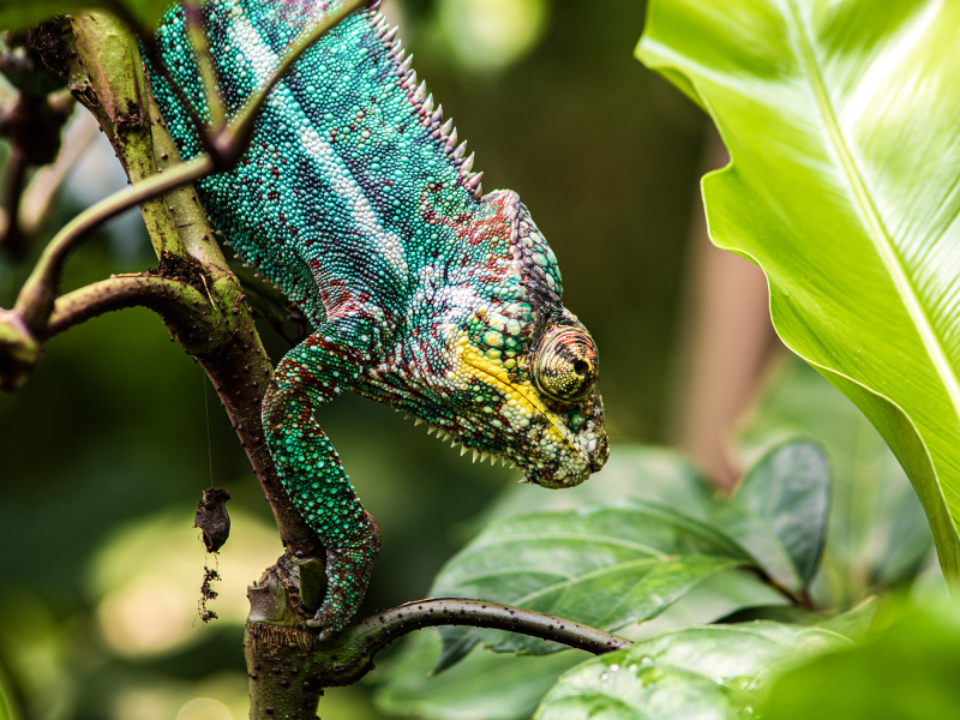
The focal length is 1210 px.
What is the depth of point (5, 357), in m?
0.170
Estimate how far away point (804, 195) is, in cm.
23.7
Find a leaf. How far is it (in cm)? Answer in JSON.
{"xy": [583, 568], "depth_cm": 25.6}
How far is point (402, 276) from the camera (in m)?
0.257
